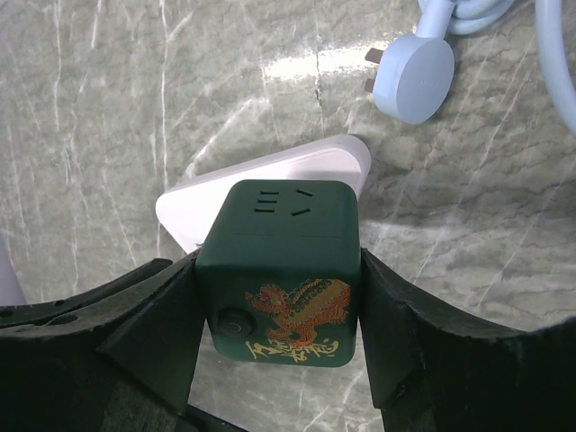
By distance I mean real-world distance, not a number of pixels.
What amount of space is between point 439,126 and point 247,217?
0.111 meters

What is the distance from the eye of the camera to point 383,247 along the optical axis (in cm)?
21.4

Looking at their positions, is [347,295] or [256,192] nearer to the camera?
[347,295]

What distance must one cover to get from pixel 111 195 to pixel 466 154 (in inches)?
11.92

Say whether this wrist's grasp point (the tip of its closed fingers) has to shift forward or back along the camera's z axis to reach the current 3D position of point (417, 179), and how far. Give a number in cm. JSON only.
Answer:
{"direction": "forward", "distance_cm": 4.2}

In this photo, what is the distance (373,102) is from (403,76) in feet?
0.148

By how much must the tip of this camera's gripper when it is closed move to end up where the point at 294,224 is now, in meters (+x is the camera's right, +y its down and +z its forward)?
(0.005, -0.015, -0.020)

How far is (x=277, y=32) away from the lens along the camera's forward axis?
0.203m

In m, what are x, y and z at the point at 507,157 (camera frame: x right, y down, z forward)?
(0.102, -0.027, 0.168)

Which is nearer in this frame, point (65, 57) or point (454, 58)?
point (454, 58)

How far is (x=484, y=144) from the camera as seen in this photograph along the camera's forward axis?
171mm

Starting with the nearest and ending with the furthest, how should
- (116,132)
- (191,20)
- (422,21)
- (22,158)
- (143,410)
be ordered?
(143,410) → (422,21) → (191,20) → (116,132) → (22,158)

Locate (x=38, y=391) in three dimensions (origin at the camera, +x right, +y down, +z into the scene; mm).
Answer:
(-41, 28, 56)

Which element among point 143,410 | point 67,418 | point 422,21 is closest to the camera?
point 67,418

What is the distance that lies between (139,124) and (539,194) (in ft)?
0.901

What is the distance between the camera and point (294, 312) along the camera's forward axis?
120mm

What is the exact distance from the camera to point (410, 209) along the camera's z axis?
0.199 meters

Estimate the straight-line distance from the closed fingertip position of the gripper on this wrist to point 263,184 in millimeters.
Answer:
33

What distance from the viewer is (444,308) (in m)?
0.086

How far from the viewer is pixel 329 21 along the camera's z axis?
0.187 meters

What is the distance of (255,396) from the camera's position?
1.071 feet

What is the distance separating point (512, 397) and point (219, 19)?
23.7cm

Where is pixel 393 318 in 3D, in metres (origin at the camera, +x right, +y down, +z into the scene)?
(0.025, 0.026, 0.088)

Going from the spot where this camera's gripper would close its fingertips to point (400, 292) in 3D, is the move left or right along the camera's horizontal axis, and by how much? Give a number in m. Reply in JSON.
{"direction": "right", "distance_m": 0.034}

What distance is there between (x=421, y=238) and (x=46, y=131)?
36.7 cm

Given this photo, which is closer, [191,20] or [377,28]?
[377,28]

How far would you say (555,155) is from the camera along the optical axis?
159mm
